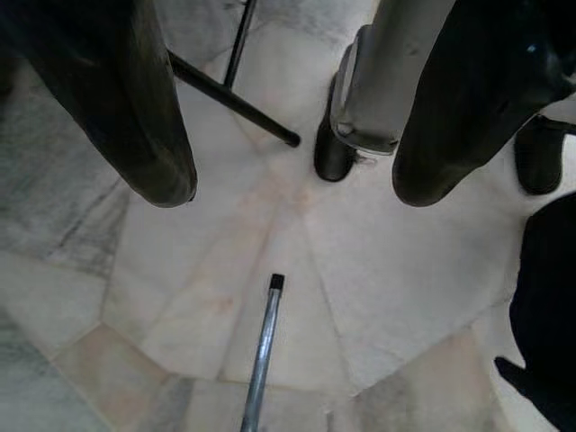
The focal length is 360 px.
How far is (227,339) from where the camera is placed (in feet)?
2.02

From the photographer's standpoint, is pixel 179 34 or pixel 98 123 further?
pixel 179 34

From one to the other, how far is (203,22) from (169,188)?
63.0cm

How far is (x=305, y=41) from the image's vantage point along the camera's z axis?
2.009ft

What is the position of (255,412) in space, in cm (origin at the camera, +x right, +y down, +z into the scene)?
(-3.6, 22.4, 42.0)

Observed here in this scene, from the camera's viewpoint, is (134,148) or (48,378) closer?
(134,148)

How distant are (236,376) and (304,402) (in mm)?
125

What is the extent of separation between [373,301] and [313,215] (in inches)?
7.00

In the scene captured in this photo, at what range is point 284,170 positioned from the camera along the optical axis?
616 millimetres

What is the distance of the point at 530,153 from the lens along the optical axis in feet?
1.94

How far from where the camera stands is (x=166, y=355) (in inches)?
24.42

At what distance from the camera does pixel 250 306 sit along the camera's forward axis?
2.022 feet

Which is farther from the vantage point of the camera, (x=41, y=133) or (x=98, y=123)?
(x=41, y=133)

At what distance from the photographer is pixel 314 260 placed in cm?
61.4

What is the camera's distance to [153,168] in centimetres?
7.7

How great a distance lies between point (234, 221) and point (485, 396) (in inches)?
20.52

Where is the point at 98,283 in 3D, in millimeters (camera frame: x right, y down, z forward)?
(-325, 107, 624)

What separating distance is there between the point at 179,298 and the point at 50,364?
0.25m

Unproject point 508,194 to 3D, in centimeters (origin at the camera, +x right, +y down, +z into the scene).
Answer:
(37.9, -4.5, 61.1)

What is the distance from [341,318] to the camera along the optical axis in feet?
2.01

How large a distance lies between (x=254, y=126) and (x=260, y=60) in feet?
0.37
